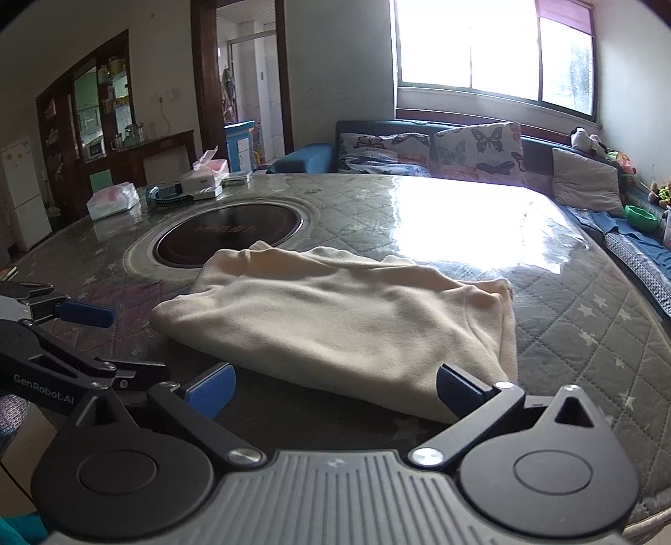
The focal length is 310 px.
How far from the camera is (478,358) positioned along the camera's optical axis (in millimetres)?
189

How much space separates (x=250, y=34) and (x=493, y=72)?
3.147m

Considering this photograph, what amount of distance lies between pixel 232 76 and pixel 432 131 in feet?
10.065

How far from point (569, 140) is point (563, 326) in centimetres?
270.3

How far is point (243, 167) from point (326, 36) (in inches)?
79.18

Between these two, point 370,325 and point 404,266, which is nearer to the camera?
point 370,325

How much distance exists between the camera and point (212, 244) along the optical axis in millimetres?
414

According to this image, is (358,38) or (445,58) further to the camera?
(445,58)

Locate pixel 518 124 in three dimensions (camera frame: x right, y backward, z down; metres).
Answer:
(1.199, -1.569, -1.099)

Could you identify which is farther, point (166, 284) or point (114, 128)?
point (114, 128)

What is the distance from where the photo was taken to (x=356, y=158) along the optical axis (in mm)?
1832

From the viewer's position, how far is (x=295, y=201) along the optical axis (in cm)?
53.7

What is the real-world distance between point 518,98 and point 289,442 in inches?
123.53

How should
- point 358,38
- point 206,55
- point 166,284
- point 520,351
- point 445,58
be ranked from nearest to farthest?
point 520,351 → point 166,284 → point 358,38 → point 206,55 → point 445,58

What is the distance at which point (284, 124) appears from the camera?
6.903 feet

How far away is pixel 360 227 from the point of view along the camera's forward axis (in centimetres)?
41.6

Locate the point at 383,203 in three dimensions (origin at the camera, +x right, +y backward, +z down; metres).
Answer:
(0.080, -0.507, -0.149)

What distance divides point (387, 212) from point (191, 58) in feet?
8.628

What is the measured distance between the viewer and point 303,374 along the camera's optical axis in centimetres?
19.4

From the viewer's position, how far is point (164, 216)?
54.1cm

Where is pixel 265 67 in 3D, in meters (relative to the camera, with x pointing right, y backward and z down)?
(-1.003, -3.544, -3.233)

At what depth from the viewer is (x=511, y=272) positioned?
309 millimetres

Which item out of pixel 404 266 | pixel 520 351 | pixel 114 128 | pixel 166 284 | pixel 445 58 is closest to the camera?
pixel 520 351
